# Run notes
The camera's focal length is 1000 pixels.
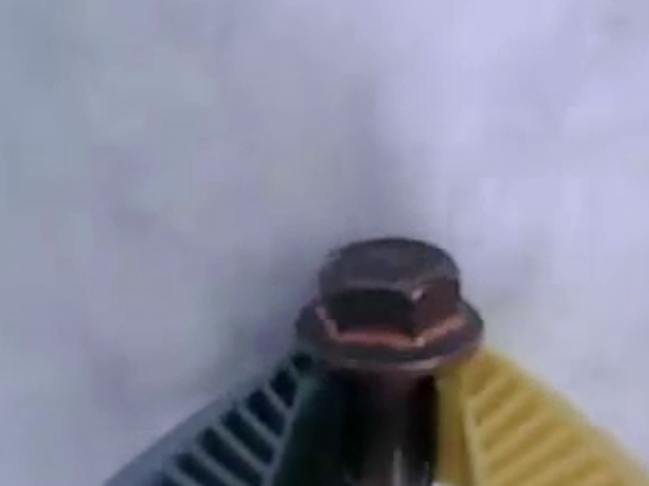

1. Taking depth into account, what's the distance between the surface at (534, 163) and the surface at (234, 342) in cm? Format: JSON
{"value_cm": 4.3}
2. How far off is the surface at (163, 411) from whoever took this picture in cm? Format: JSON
{"value_cm": 12.8}
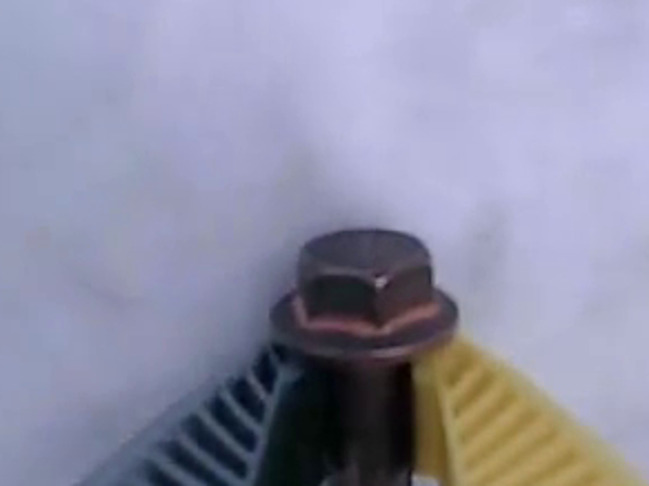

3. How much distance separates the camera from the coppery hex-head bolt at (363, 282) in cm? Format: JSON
{"value_cm": 10.9}
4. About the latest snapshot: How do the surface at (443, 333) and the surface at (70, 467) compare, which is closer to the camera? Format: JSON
{"value": "surface at (443, 333)"}
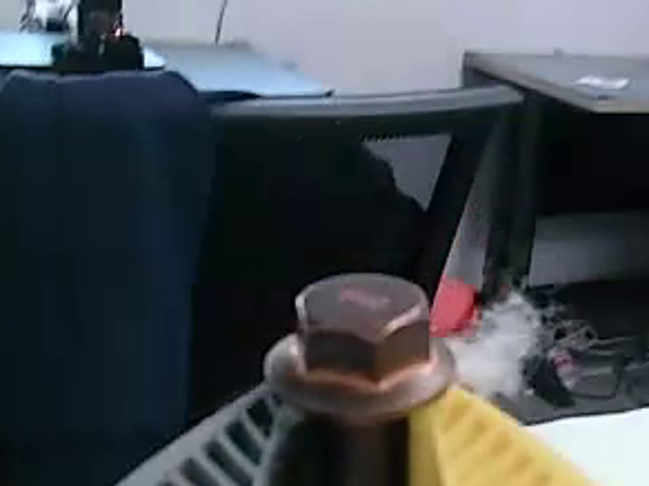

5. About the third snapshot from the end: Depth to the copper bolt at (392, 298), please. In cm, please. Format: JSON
{"value_cm": 10.9}
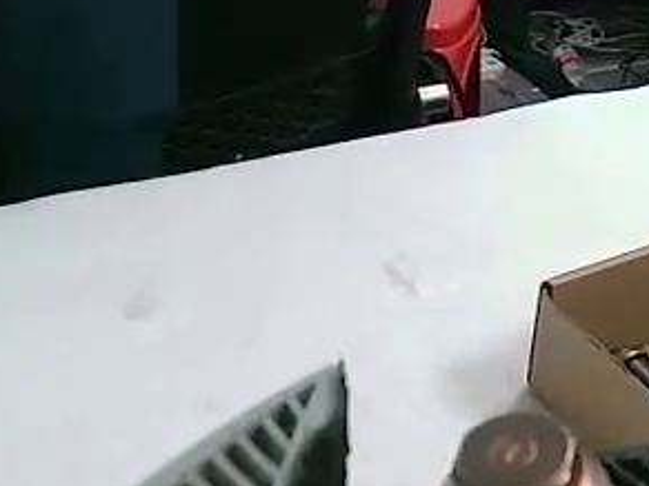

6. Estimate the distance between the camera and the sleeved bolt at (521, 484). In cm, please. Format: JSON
{"value_cm": 10.2}
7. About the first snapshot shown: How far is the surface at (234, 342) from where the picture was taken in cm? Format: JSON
{"value_cm": 12.5}
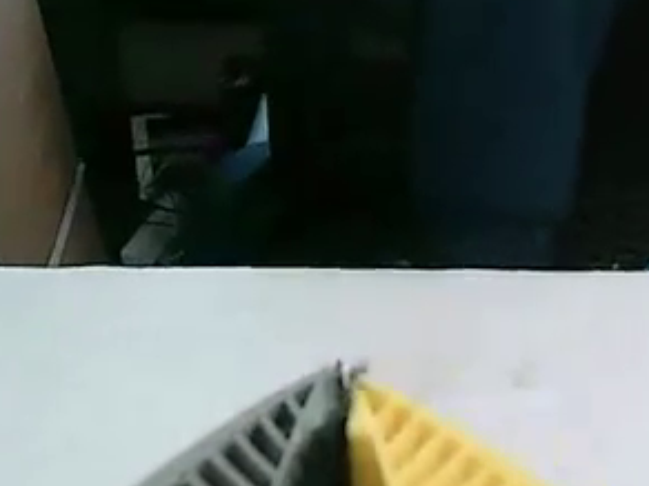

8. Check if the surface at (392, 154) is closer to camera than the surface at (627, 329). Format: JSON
{"value": false}
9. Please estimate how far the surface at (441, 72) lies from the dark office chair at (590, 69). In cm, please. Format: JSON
{"value_cm": 9.1}
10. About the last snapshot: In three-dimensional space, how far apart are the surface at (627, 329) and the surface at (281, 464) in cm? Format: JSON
{"value_cm": 46.5}
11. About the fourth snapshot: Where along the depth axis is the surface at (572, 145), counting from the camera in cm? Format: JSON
{"value_cm": 53.8}
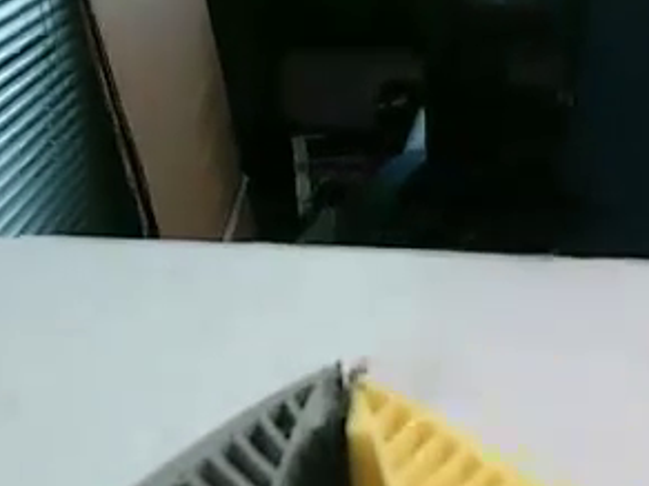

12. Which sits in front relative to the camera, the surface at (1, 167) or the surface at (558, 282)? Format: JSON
{"value": "surface at (558, 282)"}
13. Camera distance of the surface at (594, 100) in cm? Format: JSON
{"value_cm": 58.5}
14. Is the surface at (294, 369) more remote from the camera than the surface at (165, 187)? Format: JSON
{"value": false}
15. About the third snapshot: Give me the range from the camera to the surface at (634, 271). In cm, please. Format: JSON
{"value_cm": 245.0}
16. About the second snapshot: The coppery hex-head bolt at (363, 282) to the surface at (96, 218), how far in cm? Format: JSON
{"value_cm": 3.5}
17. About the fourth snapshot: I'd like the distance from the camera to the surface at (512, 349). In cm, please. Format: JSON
{"value_cm": 40.4}
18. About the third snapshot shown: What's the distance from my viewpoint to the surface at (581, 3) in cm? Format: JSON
{"value_cm": 232.6}
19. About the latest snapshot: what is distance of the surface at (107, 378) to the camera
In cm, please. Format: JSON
{"value_cm": 50.9}
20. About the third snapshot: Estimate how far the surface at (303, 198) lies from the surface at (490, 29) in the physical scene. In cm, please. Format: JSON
{"value_cm": 172.8}
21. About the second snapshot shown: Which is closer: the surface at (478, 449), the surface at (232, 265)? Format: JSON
{"value": "surface at (478, 449)"}
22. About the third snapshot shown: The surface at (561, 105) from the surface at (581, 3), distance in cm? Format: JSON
{"value_cm": 39.1}
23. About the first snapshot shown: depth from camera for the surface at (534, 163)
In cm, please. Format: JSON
{"value_cm": 12.0}
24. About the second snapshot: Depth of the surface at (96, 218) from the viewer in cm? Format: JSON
{"value_cm": 12.3}
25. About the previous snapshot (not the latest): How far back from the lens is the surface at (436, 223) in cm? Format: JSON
{"value_cm": 61.6}
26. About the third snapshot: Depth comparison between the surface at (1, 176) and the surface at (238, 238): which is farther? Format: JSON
{"value": "surface at (238, 238)"}
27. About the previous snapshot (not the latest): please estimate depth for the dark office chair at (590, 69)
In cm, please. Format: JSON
{"value_cm": 58.6}
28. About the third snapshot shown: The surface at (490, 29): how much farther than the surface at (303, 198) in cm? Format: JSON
{"value_cm": 161.7}
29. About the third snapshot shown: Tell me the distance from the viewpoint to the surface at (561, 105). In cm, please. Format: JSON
{"value_cm": 207.8}
